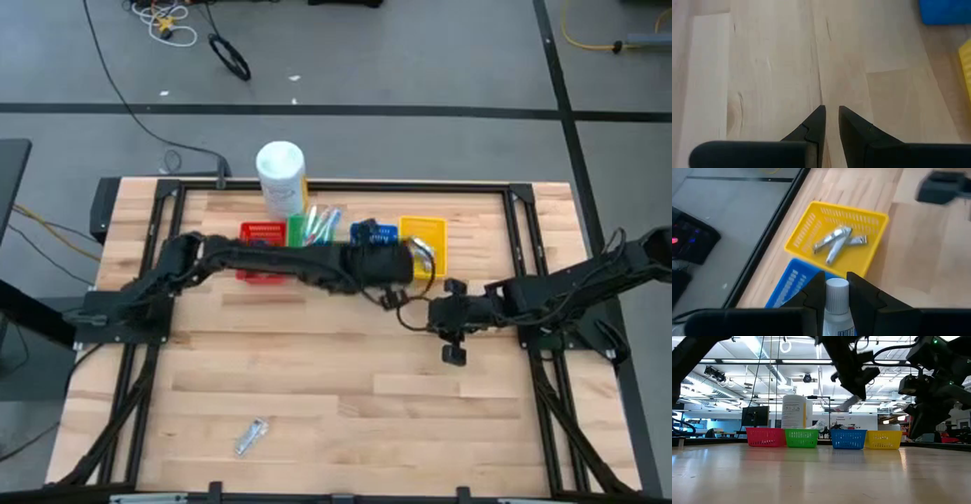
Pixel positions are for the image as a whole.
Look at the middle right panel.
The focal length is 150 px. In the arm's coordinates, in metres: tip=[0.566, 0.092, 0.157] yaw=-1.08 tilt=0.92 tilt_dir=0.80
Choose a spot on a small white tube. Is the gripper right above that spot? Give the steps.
Small white tube: at (837, 303)
Spot straight below the gripper: (836, 279)
Gap right in the image ≈ 0.004 m
Gap up in the image ≈ -0.019 m
Image right, in the arm's axes = (cos(yaw), sin(yaw)) = (cos(-1.08), sin(-1.08)) = (0.471, -0.882)
Image up, in the arm's axes = (-sin(yaw), cos(yaw)) = (0.882, 0.471)
Move = gap right × image right + gap up × image up = 0.004 × (0.471, -0.882) + (-0.019) × (0.882, 0.471) = (-0.015, -0.012) m
Goal = tip + move = (0.566, 0.092) + (-0.015, -0.012) = (0.551, 0.080) m
Length of the move = √((-0.015)² + (-0.012)²) = 0.019 m
Lined up (within 0.02 m)? 0.019 < 0.02, so yes
